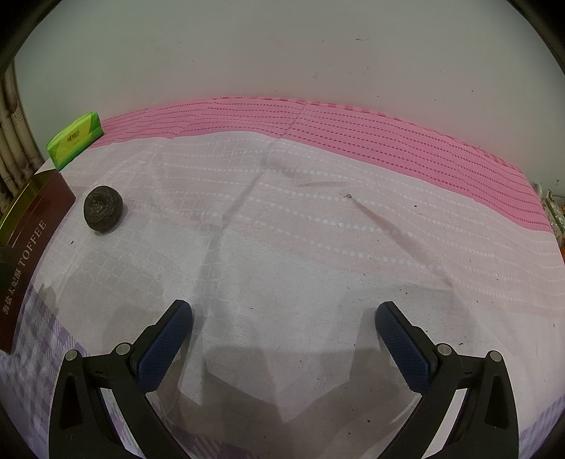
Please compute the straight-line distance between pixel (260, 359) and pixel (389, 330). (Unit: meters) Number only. 0.065
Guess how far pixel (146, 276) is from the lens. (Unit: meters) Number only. 0.126
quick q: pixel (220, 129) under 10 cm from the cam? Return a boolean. false
